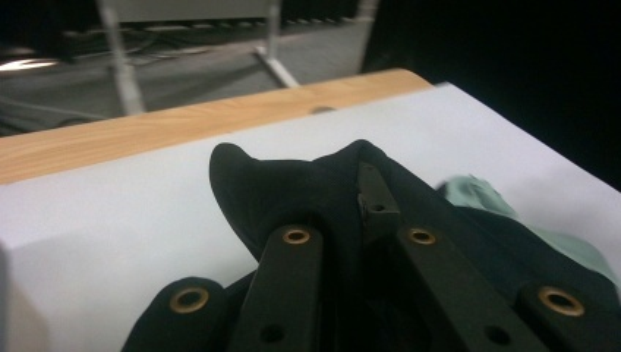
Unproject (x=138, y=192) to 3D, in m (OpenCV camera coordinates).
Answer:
(-0.152, 0.015, 0.282)

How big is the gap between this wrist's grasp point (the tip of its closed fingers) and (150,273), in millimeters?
186

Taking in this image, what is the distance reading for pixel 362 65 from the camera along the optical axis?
150.2 cm

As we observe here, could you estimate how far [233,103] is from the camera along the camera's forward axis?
0.438m

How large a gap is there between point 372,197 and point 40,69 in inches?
73.90

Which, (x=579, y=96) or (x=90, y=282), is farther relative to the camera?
(x=579, y=96)

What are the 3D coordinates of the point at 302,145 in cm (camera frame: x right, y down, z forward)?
(-0.8, -3.5, 36.5)

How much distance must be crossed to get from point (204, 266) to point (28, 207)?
153 mm

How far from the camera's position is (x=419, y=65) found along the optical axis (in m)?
1.424

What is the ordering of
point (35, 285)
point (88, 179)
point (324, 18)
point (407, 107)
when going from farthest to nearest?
1. point (324, 18)
2. point (407, 107)
3. point (88, 179)
4. point (35, 285)

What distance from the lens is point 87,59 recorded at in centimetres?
153.8

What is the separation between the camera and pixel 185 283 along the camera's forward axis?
0.198 ft

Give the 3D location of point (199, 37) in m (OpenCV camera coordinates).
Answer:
(-0.643, -0.814, 1.857)

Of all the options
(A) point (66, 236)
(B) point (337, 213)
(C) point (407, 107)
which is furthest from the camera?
(C) point (407, 107)

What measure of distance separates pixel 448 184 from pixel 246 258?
20.3 cm

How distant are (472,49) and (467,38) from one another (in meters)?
0.051

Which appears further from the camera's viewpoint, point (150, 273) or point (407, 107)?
point (407, 107)

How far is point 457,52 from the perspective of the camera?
1.235 metres

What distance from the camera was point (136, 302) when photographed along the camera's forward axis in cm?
21.6

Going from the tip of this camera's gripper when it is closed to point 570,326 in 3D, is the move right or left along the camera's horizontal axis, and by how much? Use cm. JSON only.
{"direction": "right", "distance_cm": 3.0}

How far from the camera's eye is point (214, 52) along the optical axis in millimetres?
1771

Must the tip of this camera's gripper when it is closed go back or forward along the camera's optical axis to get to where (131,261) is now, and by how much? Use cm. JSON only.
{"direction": "forward", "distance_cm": 12.4}

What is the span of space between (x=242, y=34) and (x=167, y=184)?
1919 millimetres

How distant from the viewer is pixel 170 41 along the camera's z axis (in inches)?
69.43

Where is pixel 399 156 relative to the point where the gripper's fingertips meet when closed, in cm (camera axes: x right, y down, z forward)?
(9.7, -3.0, 26.9)

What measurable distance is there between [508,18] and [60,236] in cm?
127.7

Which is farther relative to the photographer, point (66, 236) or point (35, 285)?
point (66, 236)
